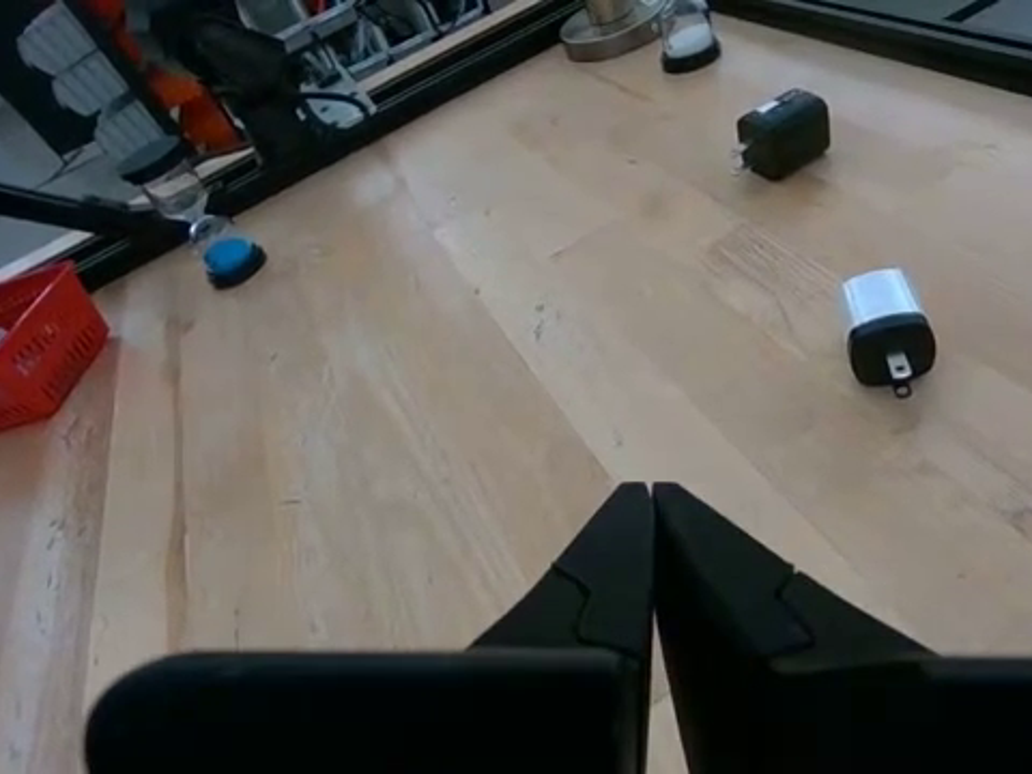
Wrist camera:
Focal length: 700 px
Operator: If the photo were flipped vertically, which side would the white plug seen at [889, 330] be on, right or left?
Options: right | left
Robot: right
Operator: Is the black plug seen at [785, 134] more or less of a hazard to an arm working on the left side of the view than to one on the right?
Options: less | more
Robot: less
